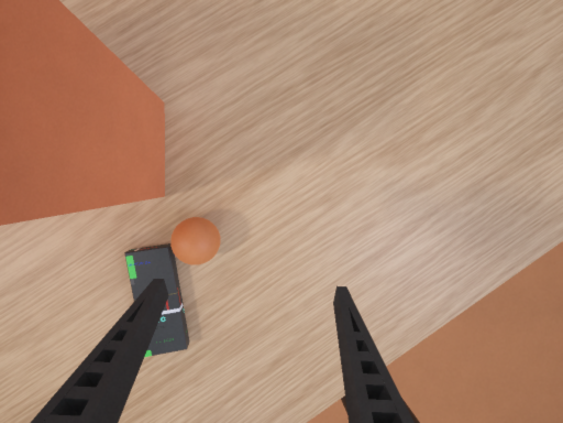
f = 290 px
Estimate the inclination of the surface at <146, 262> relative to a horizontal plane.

roughly 0 deg

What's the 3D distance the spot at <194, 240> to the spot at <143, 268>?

roughly 5.5 cm

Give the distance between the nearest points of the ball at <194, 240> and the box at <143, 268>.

roughly 0.5 cm

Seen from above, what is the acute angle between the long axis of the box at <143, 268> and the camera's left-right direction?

roughly 83 deg

